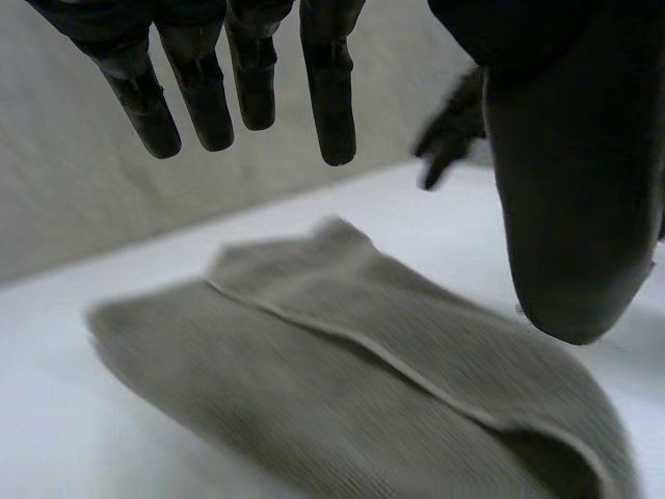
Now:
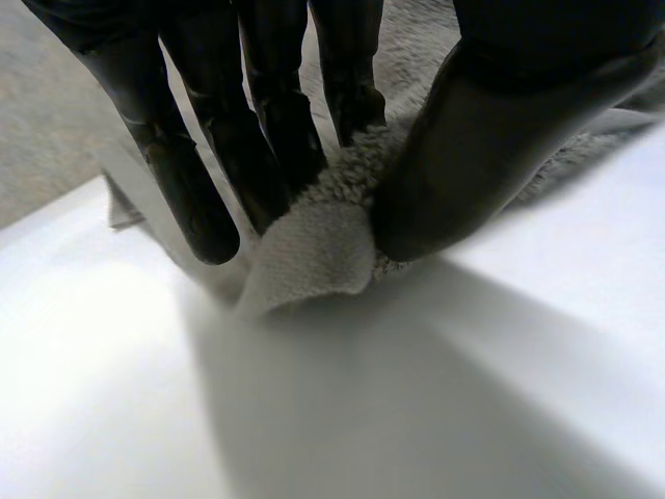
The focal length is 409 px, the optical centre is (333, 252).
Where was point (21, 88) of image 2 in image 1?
out of view
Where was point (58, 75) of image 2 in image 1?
out of view
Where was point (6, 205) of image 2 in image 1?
out of view
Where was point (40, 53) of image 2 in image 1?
out of view
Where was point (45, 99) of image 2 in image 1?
out of view
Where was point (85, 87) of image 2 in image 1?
out of view
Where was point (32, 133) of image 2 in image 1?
out of view
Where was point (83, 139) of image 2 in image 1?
out of view
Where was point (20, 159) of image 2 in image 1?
out of view
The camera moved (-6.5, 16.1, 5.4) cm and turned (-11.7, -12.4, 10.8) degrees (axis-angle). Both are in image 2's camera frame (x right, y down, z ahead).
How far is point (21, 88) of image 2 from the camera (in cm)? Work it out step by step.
Same point in image 1: out of view, so can't triangulate
Depth ≈ 51.3 cm
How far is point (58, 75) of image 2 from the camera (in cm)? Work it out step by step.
Same point in image 1: out of view, so can't triangulate
Depth ≈ 52.6 cm
